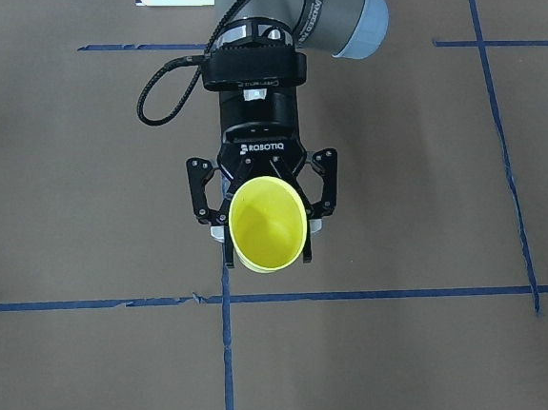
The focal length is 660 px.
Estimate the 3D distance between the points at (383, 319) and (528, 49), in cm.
50.3
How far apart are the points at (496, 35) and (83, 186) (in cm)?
66.5
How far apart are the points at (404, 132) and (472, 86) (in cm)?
13.7
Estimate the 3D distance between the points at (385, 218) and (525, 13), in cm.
44.9
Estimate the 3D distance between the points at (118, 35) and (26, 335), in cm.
47.0
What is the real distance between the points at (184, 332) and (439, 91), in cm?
51.5
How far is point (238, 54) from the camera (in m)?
0.550
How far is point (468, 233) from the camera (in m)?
0.884
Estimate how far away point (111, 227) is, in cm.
87.0
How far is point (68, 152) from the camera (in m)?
0.913
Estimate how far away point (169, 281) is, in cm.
84.0
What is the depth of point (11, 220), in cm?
86.5
